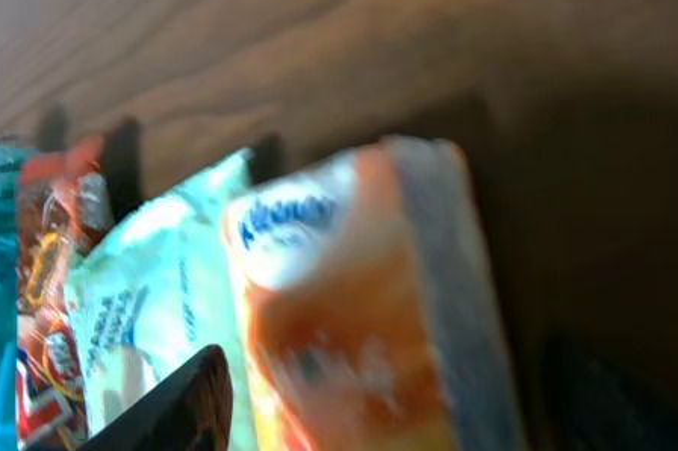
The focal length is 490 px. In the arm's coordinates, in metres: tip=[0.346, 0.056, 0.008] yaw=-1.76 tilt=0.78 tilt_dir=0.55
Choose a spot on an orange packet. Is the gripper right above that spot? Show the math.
Orange packet: pixel (365, 326)
Where the gripper would land: (372, 381)
Gap right in the picture ≈ 0.003 m
Gap up in the picture ≈ 0.012 m
Picture right, in the arm's axes = (cos(yaw), sin(yaw)) = (cos(-1.76), sin(-1.76)) = (-0.188, -0.982)
Picture up, in the arm's axes = (-sin(yaw), cos(yaw)) = (0.982, -0.188)
Move = gap right × picture right + gap up × picture up = 0.003 × (-0.188, -0.982) + 0.012 × (0.982, -0.188) = (0.011, -0.005) m
New position = tip + move = (0.346, 0.056) + (0.011, -0.005) = (0.357, 0.051) m
Length of the move = √(0.011² + (-0.005)²) = 0.012 m
Lined up (within 0.02 m)? 0.012 < 0.02, so yes
